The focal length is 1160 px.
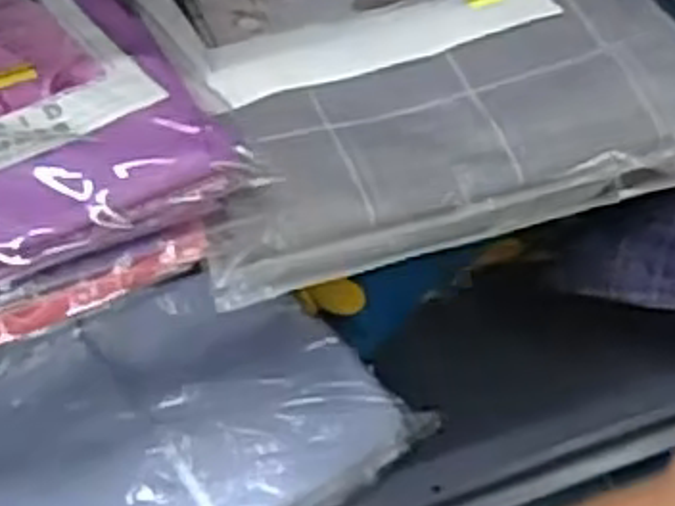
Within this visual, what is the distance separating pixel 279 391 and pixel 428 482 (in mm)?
143

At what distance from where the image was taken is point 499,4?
637 millimetres

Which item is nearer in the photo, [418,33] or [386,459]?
[418,33]

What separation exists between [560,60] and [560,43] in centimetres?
1.1

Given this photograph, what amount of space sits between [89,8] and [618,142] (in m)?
0.271

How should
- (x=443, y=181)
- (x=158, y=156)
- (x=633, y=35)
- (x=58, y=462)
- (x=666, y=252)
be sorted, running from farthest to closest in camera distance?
(x=666, y=252) → (x=58, y=462) → (x=633, y=35) → (x=443, y=181) → (x=158, y=156)

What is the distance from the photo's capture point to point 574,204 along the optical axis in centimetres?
60.2

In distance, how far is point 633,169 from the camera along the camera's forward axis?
1.960 feet

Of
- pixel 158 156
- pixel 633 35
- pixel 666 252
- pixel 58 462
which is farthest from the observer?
pixel 666 252

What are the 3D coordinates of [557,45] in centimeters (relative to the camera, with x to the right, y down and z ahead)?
(11.4, -10.9, 62.1)

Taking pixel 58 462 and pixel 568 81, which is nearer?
pixel 568 81

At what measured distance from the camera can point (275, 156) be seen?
1.832ft

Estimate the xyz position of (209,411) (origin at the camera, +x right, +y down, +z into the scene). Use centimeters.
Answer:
(-8.6, 10.6, 79.3)

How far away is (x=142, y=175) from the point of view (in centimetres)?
48.9

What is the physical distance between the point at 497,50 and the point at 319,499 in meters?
0.351

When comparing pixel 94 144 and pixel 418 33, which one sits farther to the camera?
pixel 418 33

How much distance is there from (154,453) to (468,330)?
277 millimetres

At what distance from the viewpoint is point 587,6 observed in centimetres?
63.9

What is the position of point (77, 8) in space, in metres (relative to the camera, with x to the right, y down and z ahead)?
(-0.131, -0.123, 0.570)

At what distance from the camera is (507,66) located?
61.3 cm

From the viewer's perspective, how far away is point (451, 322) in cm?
93.1

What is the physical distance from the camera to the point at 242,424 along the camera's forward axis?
792mm

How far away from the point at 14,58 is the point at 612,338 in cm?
56.3
